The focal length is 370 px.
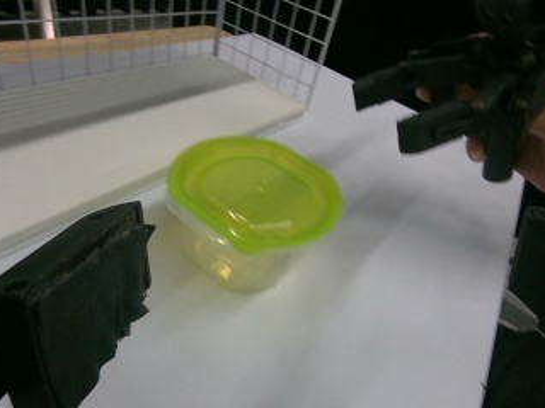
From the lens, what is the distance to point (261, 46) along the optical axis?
1.941 ft

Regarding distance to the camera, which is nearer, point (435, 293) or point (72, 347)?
point (72, 347)

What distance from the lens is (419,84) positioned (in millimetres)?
273

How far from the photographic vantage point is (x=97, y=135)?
0.990ft

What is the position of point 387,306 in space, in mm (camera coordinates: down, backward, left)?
(72, -255, -81)

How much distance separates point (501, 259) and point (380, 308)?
15.8 cm

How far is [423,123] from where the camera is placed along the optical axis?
21.4 cm

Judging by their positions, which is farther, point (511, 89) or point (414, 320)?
point (414, 320)

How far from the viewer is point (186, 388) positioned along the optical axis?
18.5 cm

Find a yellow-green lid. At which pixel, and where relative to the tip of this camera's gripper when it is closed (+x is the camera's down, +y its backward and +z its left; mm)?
(252, 194), offset (-12, -111, 28)

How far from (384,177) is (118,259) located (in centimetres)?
34.6

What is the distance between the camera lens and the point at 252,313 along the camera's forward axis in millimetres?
227

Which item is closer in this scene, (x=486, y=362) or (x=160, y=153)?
(x=486, y=362)

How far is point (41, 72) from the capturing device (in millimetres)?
350

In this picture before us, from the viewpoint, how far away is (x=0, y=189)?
0.773 ft

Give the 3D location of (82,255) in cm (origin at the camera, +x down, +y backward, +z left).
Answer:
(0.9, -6.9, 3.4)

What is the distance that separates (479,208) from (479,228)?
40 mm
